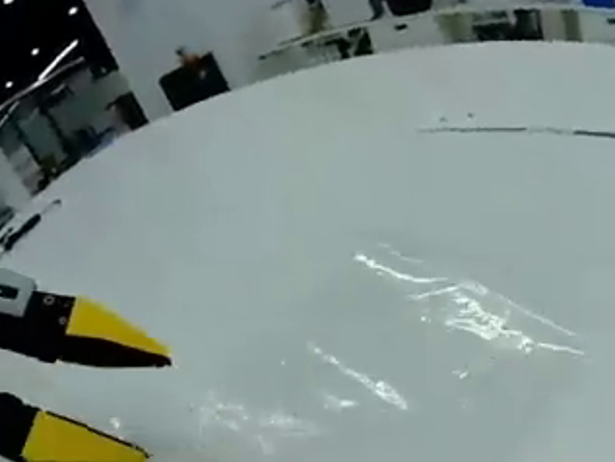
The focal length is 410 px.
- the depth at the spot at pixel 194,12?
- 95.1in.
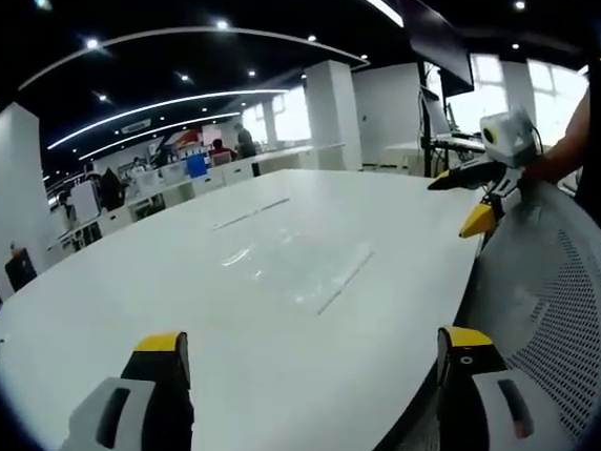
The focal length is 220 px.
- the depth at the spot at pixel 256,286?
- 13.0in.
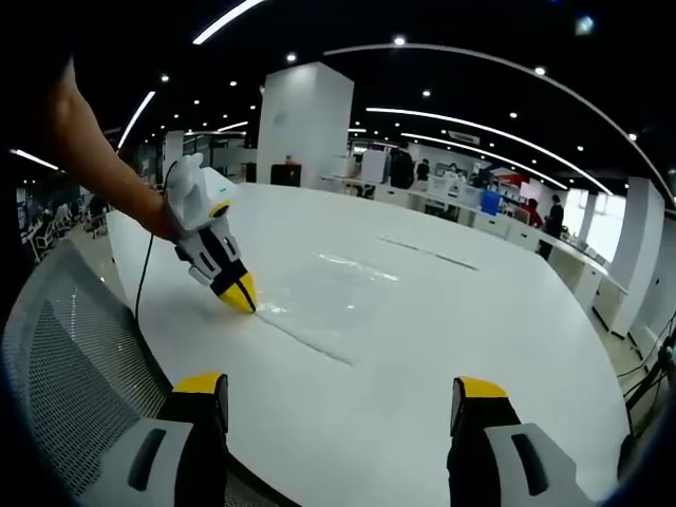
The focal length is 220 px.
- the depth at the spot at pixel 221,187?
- 8.1in.
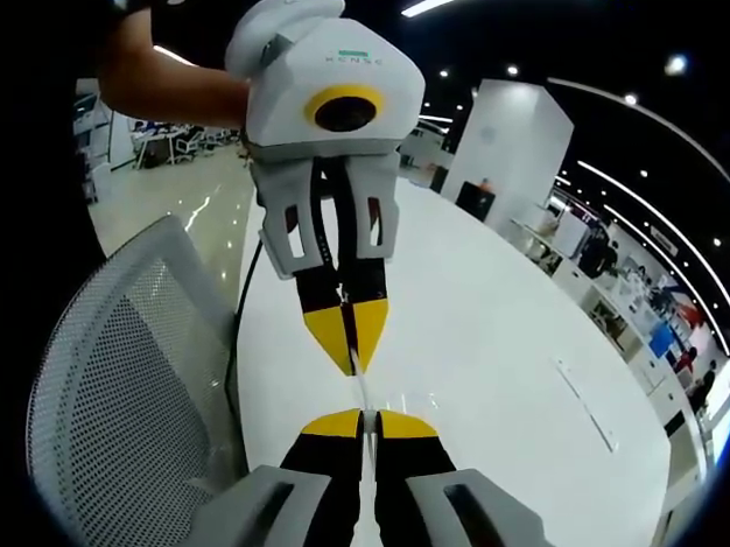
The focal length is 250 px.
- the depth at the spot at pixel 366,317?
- 5.7in.
